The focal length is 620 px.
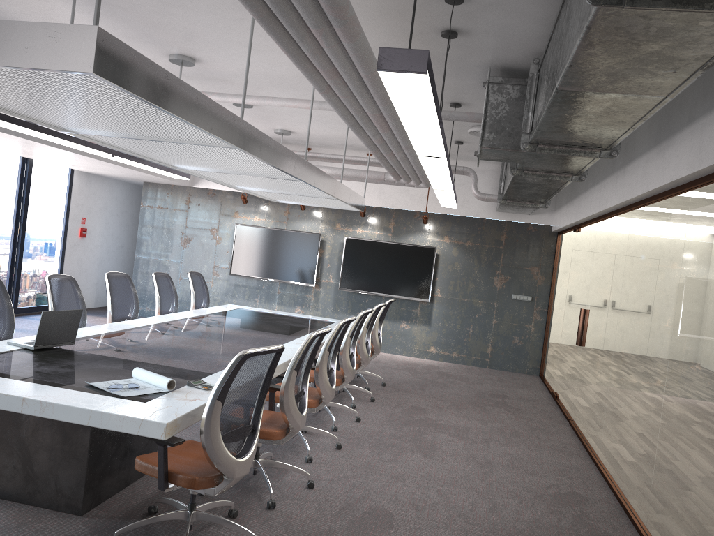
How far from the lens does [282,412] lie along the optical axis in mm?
4102

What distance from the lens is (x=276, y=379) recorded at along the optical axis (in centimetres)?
740

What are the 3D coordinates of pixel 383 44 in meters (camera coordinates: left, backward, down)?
(-0.21, -4.87, -1.76)

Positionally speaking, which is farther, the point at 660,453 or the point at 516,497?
the point at 516,497

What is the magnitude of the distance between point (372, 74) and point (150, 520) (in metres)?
2.88

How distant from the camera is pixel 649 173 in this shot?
4806 millimetres

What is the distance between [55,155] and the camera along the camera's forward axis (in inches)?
346

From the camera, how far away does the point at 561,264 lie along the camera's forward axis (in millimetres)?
9649

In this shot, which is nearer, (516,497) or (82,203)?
(516,497)

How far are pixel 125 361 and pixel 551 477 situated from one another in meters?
3.59

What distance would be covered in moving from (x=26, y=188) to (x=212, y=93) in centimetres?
509

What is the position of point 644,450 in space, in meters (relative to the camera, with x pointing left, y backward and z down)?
(-2.08, -4.47, 1.32)

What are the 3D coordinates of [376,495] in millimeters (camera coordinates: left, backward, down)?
(-137, -4413, 1620)

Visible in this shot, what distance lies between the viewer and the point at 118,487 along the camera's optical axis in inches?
154

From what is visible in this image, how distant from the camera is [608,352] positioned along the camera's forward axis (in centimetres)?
592

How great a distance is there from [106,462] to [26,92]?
7.08 ft

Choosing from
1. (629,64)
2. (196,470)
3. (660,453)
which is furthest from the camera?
(660,453)

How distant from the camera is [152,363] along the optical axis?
4381 mm

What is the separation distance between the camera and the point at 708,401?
136 inches

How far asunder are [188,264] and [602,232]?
7.52 meters

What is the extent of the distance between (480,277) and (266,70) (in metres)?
5.85

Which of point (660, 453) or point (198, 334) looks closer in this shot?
point (660, 453)

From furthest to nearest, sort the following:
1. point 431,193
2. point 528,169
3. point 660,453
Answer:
point 431,193, point 528,169, point 660,453
